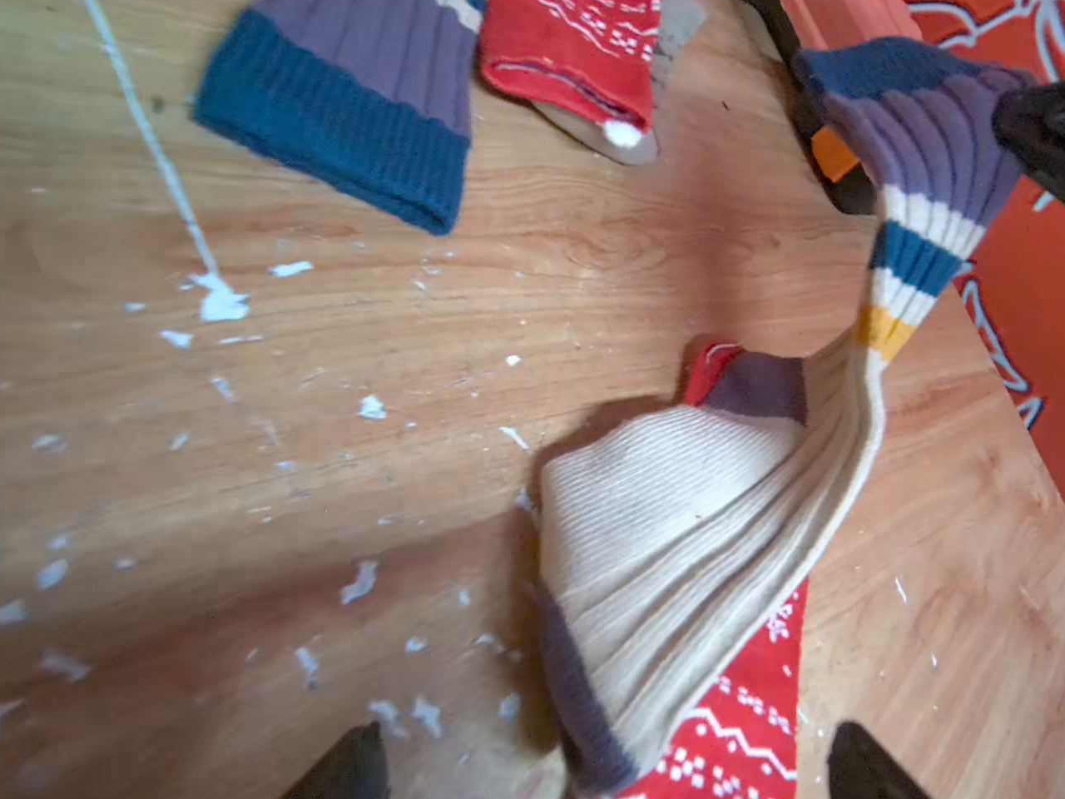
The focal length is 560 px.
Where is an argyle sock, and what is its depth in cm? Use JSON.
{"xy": [338, 68], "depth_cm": 17.7}
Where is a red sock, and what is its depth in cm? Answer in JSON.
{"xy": [571, 17], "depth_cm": 25.0}
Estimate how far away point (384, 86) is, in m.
0.18
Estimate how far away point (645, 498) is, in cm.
17.1
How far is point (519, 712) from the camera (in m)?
0.15
